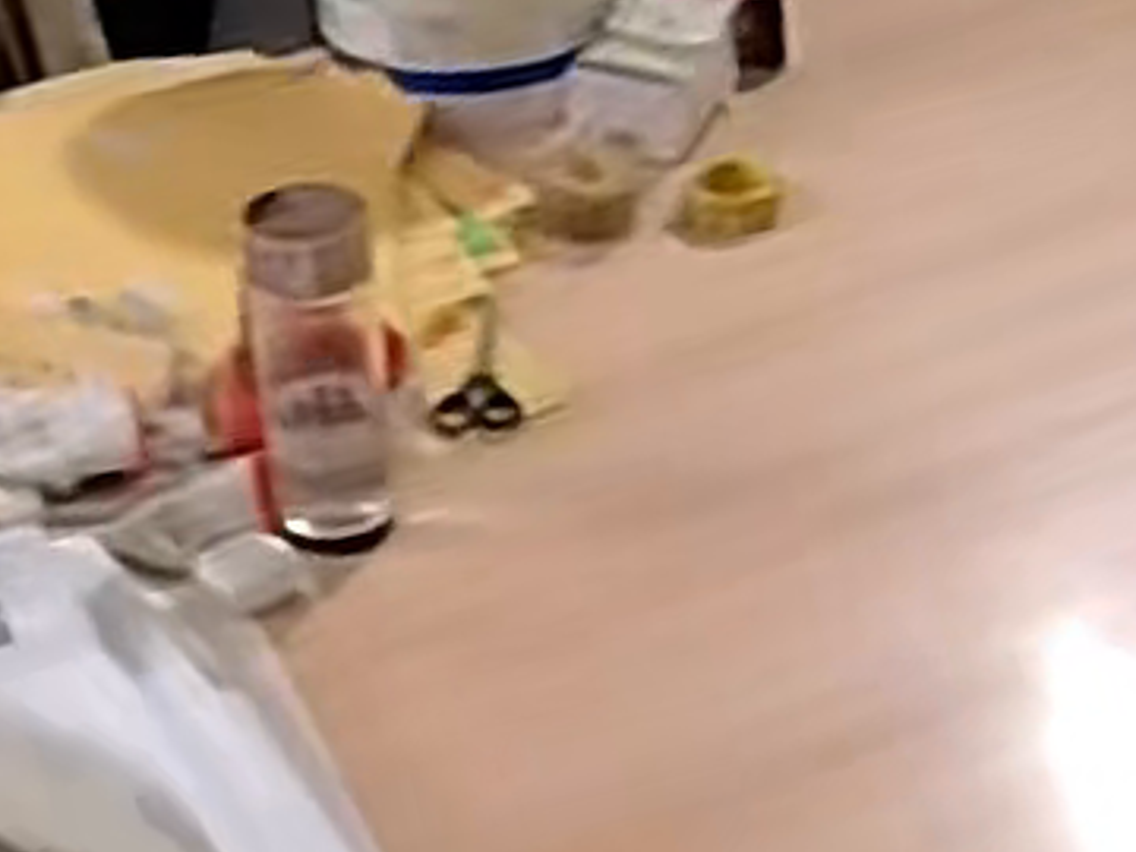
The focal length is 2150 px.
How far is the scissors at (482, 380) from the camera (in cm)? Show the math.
Edges: (483, 304), (483, 436)
Actual size across the line of sight ~ 7.8 cm
Size in the image = 436 - 304 = 132 px
Distance = focal length * actual size / size in the image = 2150 * 7.8 / 132 = 127.0 cm
